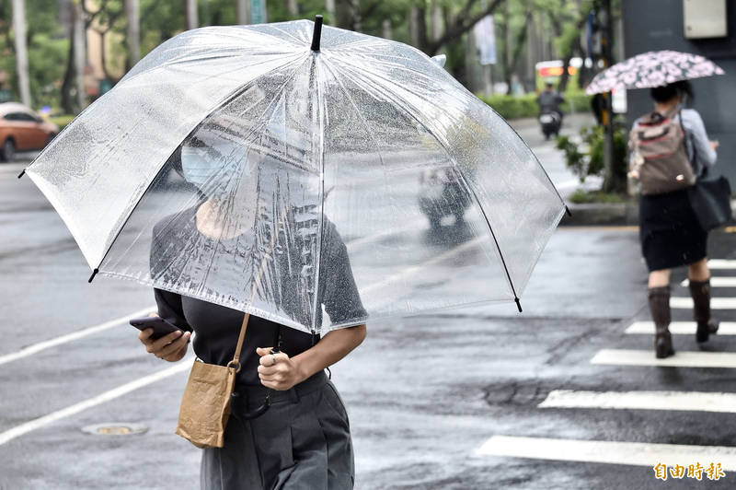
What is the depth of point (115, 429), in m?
6.773
